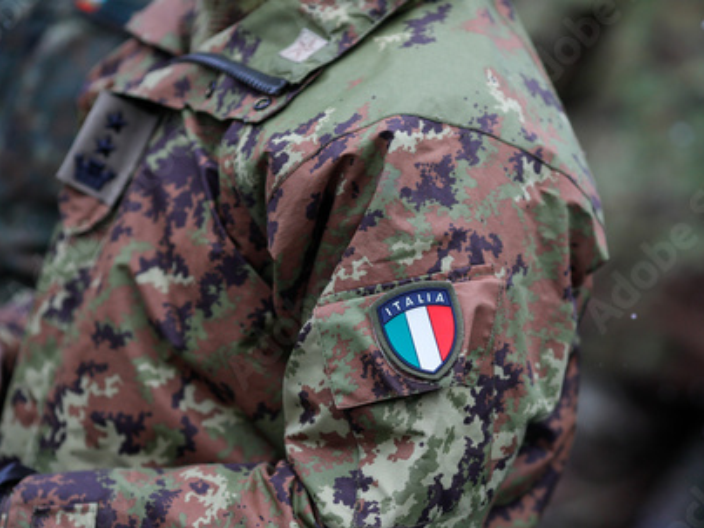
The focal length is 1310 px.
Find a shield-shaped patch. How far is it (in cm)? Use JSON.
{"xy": [420, 328], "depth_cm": 92.9}
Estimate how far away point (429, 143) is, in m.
0.946
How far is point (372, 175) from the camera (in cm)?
94.8
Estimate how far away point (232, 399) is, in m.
1.066
